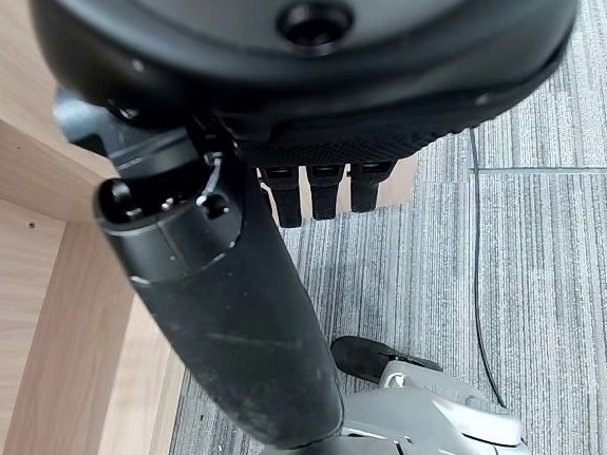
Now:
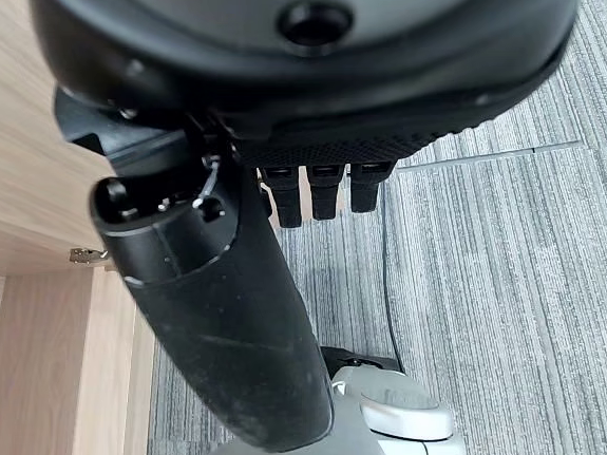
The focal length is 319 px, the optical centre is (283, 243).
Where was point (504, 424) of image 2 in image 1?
[542, 447]
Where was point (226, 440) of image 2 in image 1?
hidden
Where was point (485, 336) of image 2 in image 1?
[537, 355]
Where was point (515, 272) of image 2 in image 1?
[581, 296]
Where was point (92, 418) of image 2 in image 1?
[133, 367]
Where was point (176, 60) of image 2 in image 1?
on the gripper
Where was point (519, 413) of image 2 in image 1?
[560, 438]
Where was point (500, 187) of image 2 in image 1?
[580, 204]
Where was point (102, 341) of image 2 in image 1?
hidden
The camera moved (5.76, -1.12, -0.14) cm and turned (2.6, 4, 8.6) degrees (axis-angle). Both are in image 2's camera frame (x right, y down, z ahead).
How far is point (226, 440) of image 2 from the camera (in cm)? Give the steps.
Match in image 1: hidden, so can't triangulate
Depth ≈ 58.1 cm
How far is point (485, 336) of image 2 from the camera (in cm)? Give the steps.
Match in image 1: (537, 355)
Lens distortion: small
Corrected for the turn = (537, 355) rotated by (-2.6, -4, -8.6) degrees = (520, 329)
Disparity in x = 520 - 485 = 35 px
Pixels from centre = 520 - 283 = 237 px
Depth = (focal length · move right - pixels from centre · move ahead) / disparity = (319 · 5.76 - 237 · (-0.14)) / 35 = (1837.44 - (-33.18)) / 35 = 1870.62 / 35 = 53.4 cm
